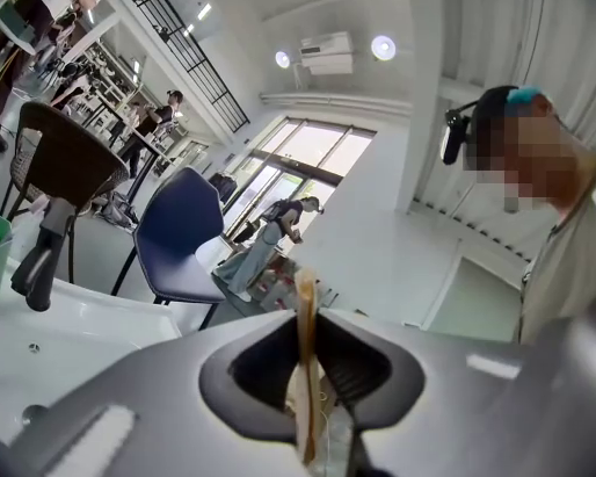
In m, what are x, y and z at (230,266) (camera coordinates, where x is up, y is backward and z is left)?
(-0.355, -2.130, 0.850)

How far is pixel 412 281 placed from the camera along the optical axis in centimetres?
225.7

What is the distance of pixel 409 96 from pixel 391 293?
422.4 cm

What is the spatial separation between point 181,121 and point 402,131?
26.581 feet

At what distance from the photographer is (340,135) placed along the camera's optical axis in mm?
4203

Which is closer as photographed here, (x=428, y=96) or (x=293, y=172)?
(x=428, y=96)

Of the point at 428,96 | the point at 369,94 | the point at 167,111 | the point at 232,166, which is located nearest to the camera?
the point at 428,96

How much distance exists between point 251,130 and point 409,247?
582.3 cm

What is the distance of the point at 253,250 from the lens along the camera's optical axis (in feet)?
6.687

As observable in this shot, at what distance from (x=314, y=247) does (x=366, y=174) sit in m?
1.744

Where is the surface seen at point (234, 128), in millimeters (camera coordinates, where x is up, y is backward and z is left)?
(3930, -5452, 2301)

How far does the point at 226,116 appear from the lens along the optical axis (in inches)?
196.52

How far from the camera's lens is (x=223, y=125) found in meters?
4.931

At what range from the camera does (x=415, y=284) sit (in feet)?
7.285

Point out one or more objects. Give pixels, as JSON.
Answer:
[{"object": "black tap", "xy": [44, 267]}]

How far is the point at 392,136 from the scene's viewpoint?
10.574 feet

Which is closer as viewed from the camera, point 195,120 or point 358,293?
point 358,293

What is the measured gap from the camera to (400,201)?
240.3 centimetres
